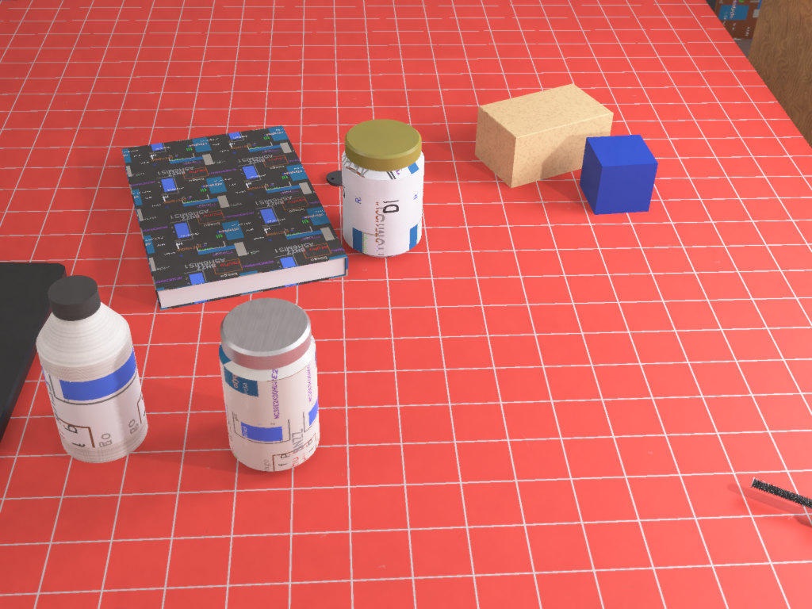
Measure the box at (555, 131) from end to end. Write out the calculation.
Physical size ≈ 13.4 cm
Edges: (475, 151), (612, 118)
Size in pixels = √((612 − 475)² + (151 − 118)²) = 141 px
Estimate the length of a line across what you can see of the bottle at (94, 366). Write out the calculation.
Physical size ≈ 5.7 cm
Edges: (45, 379), (135, 357)
Size in pixels = √((135 − 45)² + (379 − 357)²) = 93 px
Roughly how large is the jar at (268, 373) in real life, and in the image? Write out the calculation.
Physical size ≈ 11.6 cm
Edges: (265, 298), (272, 471)
Size in pixels = √((272 − 265)² + (471 − 298)²) = 173 px
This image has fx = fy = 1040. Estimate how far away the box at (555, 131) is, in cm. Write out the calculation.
Depth = focal length × physical size / size in pixels = 1040 × 13.4 / 141 = 98.8 cm
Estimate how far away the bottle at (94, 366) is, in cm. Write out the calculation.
Depth = focal length × physical size / size in pixels = 1040 × 5.7 / 93 = 63.7 cm
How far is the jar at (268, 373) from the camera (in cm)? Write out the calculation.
Depth = focal length × physical size / size in pixels = 1040 × 11.6 / 173 = 69.7 cm
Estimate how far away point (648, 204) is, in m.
0.955
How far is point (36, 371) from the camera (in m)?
0.775
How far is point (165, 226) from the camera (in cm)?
88.9
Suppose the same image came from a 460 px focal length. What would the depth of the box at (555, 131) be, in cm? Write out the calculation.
Depth = focal length × physical size / size in pixels = 460 × 13.4 / 141 = 43.7 cm
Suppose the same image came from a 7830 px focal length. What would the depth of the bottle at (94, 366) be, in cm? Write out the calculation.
Depth = focal length × physical size / size in pixels = 7830 × 5.7 / 93 = 479.9 cm
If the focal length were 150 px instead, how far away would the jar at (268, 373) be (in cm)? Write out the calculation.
Depth = focal length × physical size / size in pixels = 150 × 11.6 / 173 = 10.1 cm
